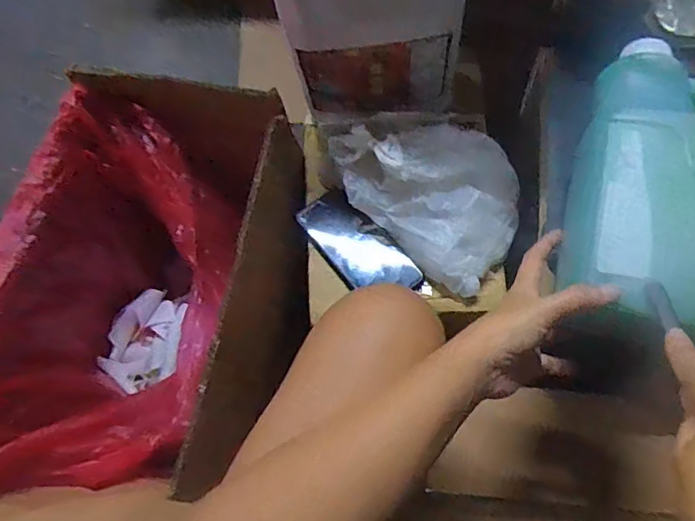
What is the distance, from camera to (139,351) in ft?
2.640

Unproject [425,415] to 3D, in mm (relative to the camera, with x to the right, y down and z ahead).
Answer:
(53, 104, 332)

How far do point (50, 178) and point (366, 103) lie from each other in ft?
1.150

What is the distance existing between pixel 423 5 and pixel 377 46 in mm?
62

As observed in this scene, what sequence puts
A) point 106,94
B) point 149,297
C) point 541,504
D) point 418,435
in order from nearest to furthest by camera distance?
point 418,435, point 541,504, point 106,94, point 149,297

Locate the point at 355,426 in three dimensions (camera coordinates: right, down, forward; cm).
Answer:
(0.6, 10.6, 32.1)

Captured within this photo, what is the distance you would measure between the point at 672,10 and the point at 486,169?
241mm

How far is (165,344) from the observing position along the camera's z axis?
765 millimetres

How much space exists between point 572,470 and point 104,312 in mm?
659

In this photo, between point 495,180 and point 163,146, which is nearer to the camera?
point 495,180

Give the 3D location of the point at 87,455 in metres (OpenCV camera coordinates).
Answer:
(-0.288, 0.222, 0.606)

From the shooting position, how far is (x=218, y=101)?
2.267 ft

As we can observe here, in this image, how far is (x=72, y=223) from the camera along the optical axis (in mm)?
644

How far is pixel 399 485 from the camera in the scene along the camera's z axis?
318 mm

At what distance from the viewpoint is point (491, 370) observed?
342 mm

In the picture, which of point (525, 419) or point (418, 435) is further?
point (525, 419)

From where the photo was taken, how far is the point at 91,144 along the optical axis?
642 mm

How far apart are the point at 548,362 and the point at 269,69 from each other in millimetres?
971

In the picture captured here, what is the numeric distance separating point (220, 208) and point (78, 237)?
0.164 m

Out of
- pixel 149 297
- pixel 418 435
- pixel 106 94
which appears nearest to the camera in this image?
pixel 418 435

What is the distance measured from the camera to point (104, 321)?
787 millimetres

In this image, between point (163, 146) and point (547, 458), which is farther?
point (163, 146)

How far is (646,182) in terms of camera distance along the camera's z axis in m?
0.359
